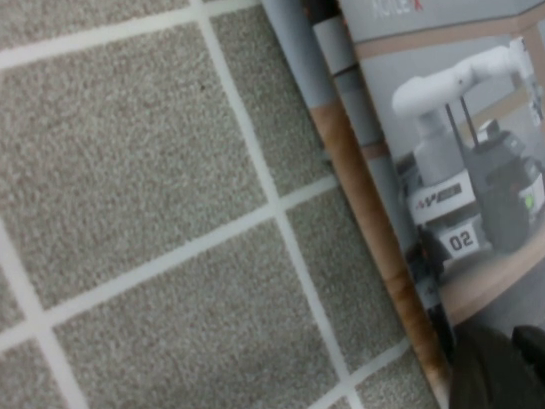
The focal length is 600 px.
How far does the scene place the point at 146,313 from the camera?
100 millimetres

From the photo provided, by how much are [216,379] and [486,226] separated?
0.076 meters

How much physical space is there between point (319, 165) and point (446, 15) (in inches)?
1.94

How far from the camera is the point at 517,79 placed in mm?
153

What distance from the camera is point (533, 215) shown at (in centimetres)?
15.2

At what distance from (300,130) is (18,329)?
0.064 meters

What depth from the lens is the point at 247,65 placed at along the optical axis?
11.7 cm

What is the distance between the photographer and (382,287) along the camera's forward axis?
0.129 meters

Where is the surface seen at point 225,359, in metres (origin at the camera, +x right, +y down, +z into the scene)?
(-0.008, 0.028, 0.107)

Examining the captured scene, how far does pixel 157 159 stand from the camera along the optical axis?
0.104 m

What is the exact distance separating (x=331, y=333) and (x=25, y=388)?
2.27 inches

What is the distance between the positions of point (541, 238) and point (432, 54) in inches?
2.14

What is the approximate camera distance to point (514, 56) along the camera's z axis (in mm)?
153

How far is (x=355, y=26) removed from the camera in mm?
126

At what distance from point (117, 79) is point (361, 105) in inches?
2.04

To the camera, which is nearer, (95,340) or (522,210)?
(95,340)

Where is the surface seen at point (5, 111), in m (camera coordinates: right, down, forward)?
(-0.040, -0.014, 0.092)

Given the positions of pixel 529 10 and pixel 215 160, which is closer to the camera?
pixel 215 160

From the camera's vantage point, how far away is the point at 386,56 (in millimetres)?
131

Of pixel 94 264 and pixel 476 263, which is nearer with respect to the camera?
pixel 94 264

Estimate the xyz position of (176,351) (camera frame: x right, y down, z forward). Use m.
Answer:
(-0.016, 0.025, 0.102)
